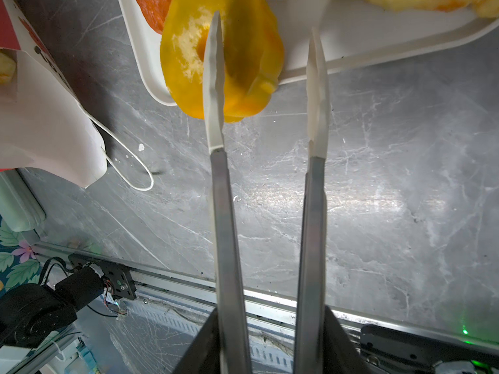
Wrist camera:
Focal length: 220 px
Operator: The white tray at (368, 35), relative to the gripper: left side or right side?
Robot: Right.
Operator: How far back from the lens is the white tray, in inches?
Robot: 6.2 in.
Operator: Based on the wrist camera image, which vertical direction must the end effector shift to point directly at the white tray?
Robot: Up.
